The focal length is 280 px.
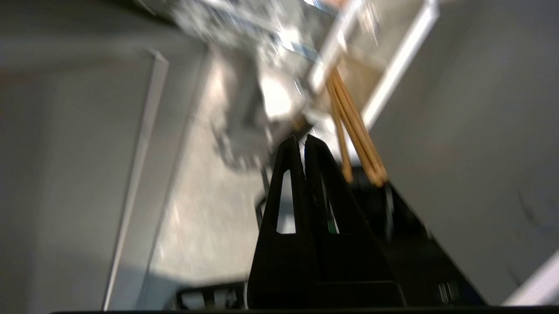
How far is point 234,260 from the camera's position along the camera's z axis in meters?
1.104

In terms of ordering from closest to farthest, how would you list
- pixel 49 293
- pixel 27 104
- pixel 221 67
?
pixel 27 104 < pixel 49 293 < pixel 221 67

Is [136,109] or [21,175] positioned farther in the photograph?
[136,109]

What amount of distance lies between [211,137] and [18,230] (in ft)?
2.134

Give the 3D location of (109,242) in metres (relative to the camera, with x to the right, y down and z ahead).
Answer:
(-0.309, 0.150, 0.519)

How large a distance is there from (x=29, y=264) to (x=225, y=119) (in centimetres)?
64.2

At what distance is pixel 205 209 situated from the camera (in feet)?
3.286

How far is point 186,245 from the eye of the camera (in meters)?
1.064

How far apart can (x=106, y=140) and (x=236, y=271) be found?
0.893 meters

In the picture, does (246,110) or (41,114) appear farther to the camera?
(246,110)

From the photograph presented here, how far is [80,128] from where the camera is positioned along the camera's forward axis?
30.5cm

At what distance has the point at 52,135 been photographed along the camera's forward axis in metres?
0.265

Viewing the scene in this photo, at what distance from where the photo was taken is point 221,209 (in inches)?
39.47

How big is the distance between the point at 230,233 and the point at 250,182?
23.3cm

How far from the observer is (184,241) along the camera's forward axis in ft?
3.463

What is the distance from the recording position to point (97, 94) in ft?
1.051

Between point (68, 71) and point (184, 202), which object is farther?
point (184, 202)

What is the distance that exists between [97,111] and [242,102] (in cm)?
55.7

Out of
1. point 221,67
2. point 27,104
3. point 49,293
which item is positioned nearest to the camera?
point 27,104

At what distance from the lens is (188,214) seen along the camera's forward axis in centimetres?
100.6

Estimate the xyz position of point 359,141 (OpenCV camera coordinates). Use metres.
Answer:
(0.083, -0.020, 0.287)

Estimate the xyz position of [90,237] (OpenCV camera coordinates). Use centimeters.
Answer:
(-28.3, 11.6, 42.7)

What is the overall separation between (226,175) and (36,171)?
0.693 m
